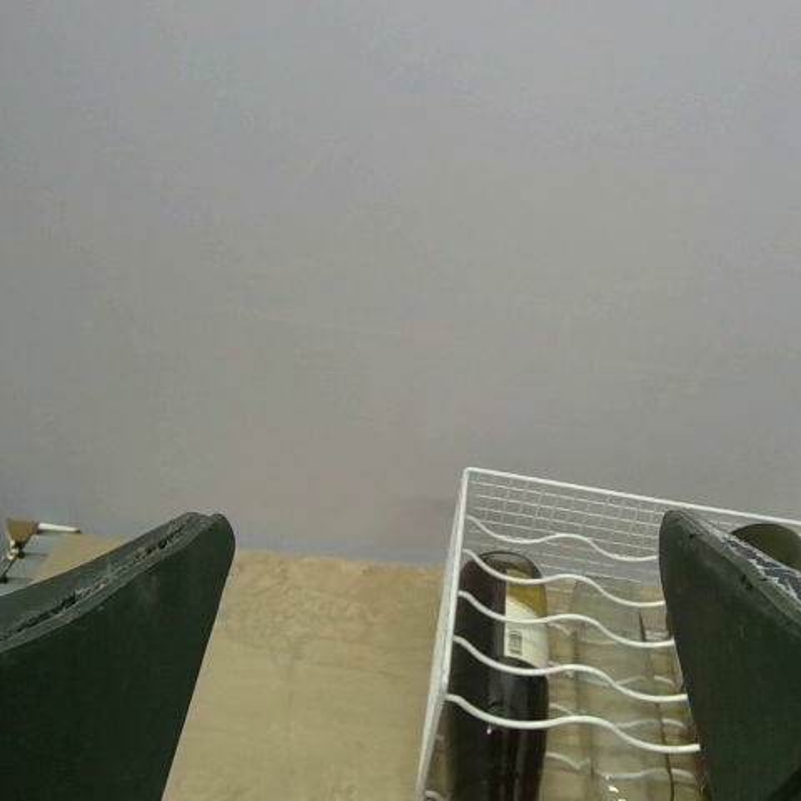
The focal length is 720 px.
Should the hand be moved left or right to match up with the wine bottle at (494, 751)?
Going by the photo, right.
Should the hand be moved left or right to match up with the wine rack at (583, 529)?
Going by the photo, right.
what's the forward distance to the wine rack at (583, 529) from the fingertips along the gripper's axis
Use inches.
About 9.1 in along the axis.
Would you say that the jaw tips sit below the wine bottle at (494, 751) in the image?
No.
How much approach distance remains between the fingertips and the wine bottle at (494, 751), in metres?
Something like 0.063 m.
